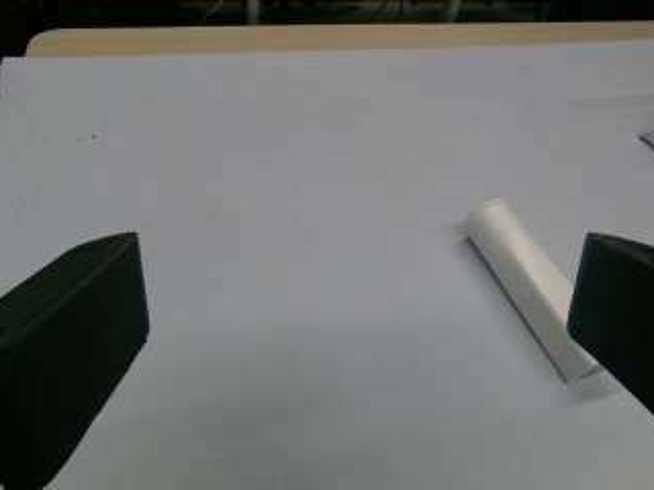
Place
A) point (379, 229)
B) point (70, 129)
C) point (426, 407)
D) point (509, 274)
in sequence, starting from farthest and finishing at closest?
point (70, 129)
point (379, 229)
point (509, 274)
point (426, 407)

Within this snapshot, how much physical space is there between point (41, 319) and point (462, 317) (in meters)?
0.182

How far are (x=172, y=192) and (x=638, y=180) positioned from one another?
0.296 meters

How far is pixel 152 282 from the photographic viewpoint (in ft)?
0.672

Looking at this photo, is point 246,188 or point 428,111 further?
point 428,111

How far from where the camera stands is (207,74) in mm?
330

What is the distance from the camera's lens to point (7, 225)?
0.218 metres

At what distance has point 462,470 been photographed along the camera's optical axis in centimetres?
16.4

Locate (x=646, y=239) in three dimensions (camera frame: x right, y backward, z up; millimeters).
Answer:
(186, -255, 3)

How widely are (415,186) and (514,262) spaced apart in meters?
0.081

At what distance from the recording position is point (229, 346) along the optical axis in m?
0.188

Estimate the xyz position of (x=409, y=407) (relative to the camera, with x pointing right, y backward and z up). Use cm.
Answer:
(3.3, -17.8, -6.5)

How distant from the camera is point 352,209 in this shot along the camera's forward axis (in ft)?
0.820

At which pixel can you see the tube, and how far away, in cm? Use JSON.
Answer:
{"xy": [532, 278], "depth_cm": 20.1}

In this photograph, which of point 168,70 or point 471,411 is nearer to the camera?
point 471,411

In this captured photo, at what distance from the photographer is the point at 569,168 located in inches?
11.53

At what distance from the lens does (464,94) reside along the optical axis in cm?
34.6
